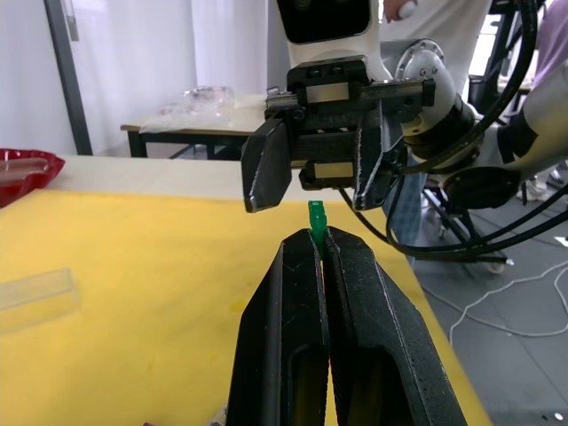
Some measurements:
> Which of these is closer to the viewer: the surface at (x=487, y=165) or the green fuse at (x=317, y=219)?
The green fuse at (x=317, y=219)
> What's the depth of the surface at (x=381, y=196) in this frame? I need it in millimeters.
Approximately 138 millimeters
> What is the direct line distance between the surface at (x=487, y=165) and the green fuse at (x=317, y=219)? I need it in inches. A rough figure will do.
Approximately 11 inches
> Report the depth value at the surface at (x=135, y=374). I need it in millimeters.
Approximately 231 millimeters
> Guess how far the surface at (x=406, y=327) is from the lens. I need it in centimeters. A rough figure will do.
Approximately 6 centimeters
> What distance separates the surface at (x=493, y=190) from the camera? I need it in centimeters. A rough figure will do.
Approximately 31 centimeters
